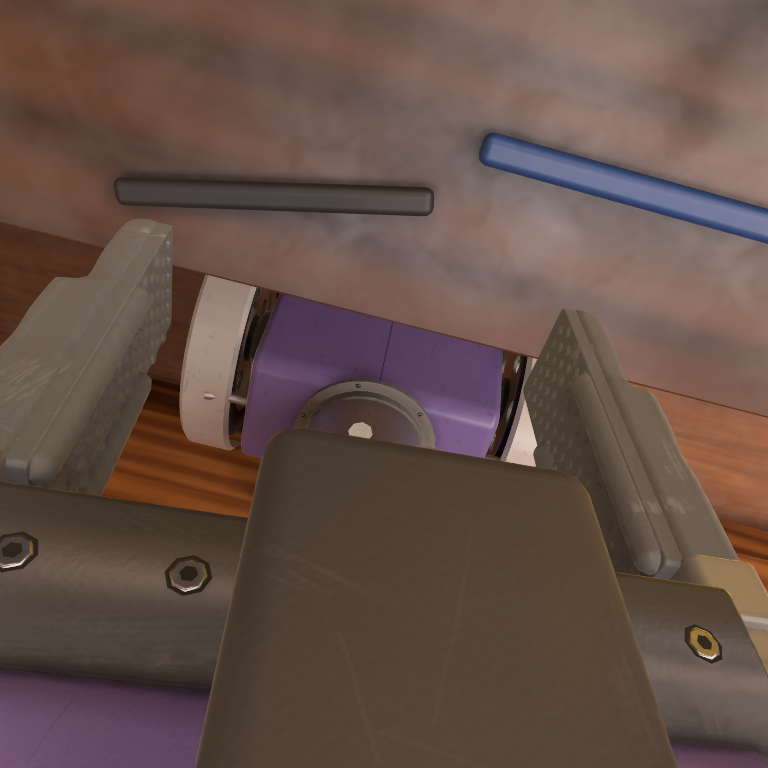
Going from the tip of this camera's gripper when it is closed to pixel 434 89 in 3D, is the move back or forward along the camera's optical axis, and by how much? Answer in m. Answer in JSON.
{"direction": "forward", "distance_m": 0.122}

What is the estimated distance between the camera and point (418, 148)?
29.3cm

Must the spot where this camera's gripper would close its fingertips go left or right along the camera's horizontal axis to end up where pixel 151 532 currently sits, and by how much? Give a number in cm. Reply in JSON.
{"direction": "left", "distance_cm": 2.1}

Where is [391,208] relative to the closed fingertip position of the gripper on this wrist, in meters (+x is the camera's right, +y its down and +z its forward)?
(0.008, -0.067, 0.142)

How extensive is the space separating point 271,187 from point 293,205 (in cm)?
1.3

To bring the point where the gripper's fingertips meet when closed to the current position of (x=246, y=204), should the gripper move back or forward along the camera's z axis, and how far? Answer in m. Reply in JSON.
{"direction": "forward", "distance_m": 0.148}

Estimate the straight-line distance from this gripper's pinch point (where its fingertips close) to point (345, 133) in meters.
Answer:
0.169

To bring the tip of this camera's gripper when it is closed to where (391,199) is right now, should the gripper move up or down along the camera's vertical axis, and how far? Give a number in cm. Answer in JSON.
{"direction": "up", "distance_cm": 7.1}

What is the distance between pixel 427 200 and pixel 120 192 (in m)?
0.152

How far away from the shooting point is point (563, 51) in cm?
26.8

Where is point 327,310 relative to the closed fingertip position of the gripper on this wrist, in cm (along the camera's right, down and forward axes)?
(-7.7, -8.9, 73.8)

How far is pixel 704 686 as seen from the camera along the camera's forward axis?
7.0 centimetres

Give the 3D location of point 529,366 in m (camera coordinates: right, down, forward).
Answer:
(0.204, -0.025, 0.869)

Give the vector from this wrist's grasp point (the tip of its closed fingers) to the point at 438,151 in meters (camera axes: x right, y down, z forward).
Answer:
(0.031, -0.092, 0.136)

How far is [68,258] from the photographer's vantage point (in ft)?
3.830

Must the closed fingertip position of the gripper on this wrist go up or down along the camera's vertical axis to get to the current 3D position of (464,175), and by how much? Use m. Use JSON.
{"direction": "up", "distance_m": 0.082}

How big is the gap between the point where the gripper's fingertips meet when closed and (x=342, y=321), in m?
0.736

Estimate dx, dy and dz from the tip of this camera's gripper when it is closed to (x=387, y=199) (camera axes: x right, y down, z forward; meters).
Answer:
(0.007, -0.071, 0.140)

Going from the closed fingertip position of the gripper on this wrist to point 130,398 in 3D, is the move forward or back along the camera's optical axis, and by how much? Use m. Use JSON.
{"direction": "back", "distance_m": 0.029}
